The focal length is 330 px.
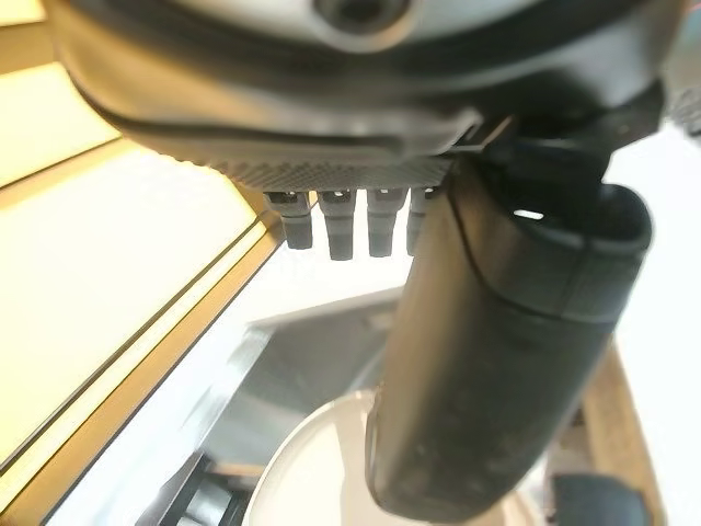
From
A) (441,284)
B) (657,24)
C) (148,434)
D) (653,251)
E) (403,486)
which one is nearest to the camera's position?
(657,24)

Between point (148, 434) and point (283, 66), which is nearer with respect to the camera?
point (283, 66)

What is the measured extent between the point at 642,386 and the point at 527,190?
16.9cm

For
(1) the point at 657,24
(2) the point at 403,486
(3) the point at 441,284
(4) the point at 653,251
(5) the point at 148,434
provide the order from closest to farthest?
(1) the point at 657,24 < (3) the point at 441,284 < (2) the point at 403,486 < (4) the point at 653,251 < (5) the point at 148,434

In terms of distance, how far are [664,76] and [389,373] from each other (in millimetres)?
79

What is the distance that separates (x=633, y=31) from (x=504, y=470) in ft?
0.27

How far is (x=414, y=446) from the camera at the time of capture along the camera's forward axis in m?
0.09

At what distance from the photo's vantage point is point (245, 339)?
0.50 meters

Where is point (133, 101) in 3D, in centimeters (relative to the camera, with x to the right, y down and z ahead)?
(-3.7, -2.8, 5.4)

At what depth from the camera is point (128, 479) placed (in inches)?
13.48

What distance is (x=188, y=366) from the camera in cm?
49.0

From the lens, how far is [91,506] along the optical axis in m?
0.33

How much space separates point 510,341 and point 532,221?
0.02 m

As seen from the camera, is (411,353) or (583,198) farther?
(411,353)

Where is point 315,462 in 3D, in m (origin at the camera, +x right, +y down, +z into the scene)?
(-0.042, 0.161, 0.288)

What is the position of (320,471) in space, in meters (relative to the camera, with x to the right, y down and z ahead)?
(-0.038, 0.166, 0.284)

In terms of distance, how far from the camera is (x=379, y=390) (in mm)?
102

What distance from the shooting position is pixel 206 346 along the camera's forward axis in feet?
1.69

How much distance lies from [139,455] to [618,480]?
0.42m

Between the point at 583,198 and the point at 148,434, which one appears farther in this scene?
the point at 148,434

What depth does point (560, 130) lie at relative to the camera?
55 mm

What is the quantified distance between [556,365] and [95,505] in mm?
454

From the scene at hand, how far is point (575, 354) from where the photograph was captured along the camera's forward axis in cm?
6.1
